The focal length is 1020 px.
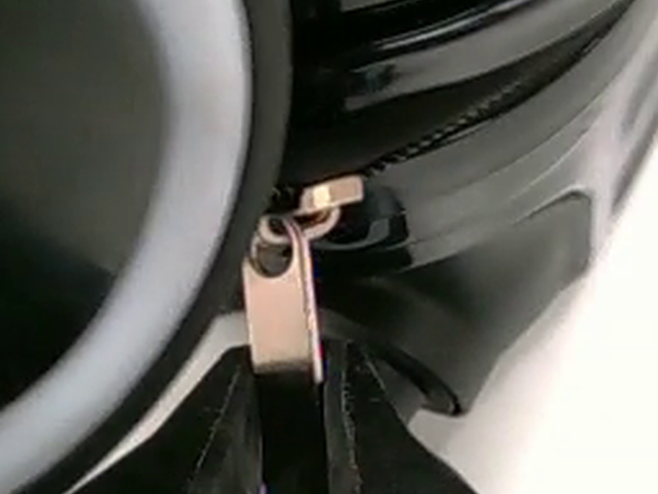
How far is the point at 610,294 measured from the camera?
0.764ft

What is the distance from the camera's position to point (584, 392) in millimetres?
224

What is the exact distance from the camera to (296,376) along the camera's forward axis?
133 millimetres

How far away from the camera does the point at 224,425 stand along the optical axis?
11.1 centimetres

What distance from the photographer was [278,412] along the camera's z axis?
13.2cm

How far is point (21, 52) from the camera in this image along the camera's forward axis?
81 millimetres

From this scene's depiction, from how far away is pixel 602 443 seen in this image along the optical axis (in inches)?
8.59
